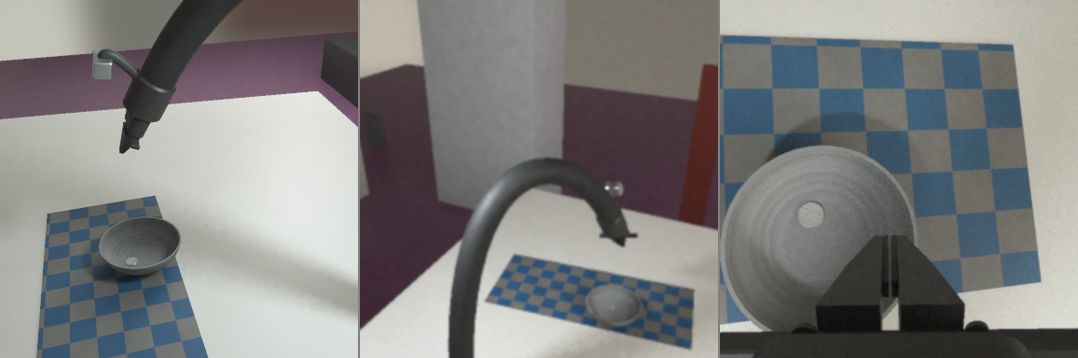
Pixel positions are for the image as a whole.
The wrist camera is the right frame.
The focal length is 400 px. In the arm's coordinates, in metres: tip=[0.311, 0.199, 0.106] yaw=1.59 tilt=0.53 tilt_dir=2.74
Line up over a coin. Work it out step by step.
Coin: at (810, 214)
Going straight down, the gripper lands at: (829, 225)
Offset right in the picture ~ -0.015 m
Offset up in the picture ~ 0.008 m
Picture right, in the arm's axes = (cos(yaw), sin(yaw)) = (cos(1.59), sin(1.59)) = (-0.019, 1.000)
Picture up, in the arm's axes = (-sin(yaw), cos(yaw)) = (-1.000, -0.019)
Move = offset right * picture right + offset up * picture up = -0.015 * (-0.019, 1.000) + 0.008 * (-1.000, -0.019) = (-0.008, -0.015) m
Target = tip + move = (0.311, 0.199) + (-0.008, -0.015) = (0.303, 0.184) m
Length of the move = sqrt((-0.008)**2 + (-0.015)**2) = 0.017 m
Already lined up (within 0.02 m)? 0.017 < 0.02, so yes
